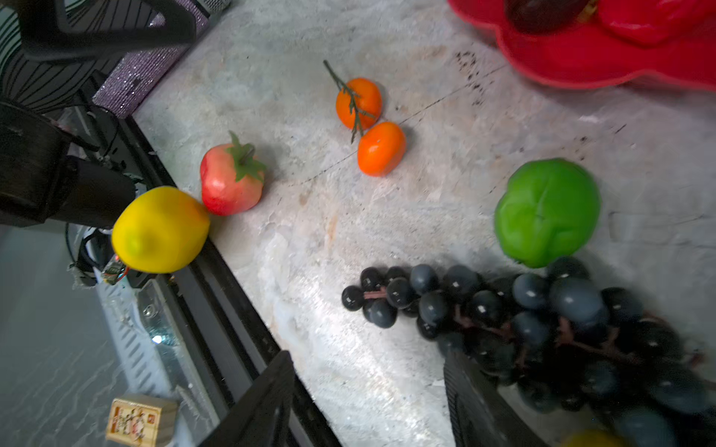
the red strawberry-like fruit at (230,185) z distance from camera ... 8.5 inches
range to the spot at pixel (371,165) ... 7.5 inches
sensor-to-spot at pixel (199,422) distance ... 8.3 inches
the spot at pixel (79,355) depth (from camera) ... 10.6 inches
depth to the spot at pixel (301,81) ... 11.1 inches
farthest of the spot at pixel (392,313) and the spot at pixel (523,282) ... the spot at pixel (392,313)
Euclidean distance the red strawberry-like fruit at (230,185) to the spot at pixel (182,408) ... 7.3 inches
